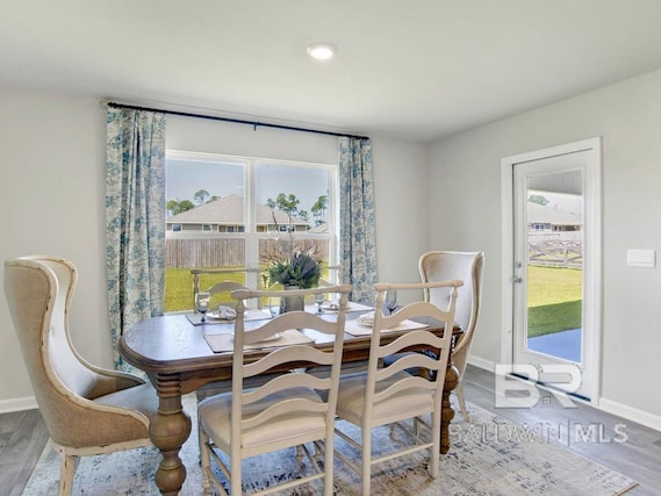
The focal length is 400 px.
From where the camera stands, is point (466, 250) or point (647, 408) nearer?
point (647, 408)

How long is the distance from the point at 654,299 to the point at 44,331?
11.5ft

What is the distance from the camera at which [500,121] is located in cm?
382

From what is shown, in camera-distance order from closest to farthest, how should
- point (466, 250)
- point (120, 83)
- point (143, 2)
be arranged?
point (143, 2) → point (120, 83) → point (466, 250)

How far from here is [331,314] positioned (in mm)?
2493

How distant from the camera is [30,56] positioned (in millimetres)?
2415

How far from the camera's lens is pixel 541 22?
82.9 inches

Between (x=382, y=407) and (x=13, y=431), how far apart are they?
2491 millimetres

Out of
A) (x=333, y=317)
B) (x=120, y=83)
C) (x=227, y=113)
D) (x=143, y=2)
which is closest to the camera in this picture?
(x=143, y=2)

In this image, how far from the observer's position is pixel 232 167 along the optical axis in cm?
377

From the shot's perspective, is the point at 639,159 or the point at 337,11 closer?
the point at 337,11

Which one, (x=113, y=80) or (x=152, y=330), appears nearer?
(x=152, y=330)

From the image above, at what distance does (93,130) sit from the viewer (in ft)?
10.4

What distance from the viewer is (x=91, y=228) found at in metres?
3.15

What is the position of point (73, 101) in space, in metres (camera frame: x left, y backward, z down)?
(2.02, -3.10, -1.15)

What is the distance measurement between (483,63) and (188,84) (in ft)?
6.69

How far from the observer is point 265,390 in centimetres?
163

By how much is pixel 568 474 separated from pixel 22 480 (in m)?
2.89

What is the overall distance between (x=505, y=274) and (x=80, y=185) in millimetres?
3753

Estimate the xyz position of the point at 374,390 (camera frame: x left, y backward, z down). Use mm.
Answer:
(-215, -1960, 701)

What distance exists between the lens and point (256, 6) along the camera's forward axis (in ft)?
6.37

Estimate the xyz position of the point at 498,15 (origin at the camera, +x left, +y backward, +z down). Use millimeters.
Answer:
(-853, -2036, -1178)

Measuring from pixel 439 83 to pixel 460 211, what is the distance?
1701mm
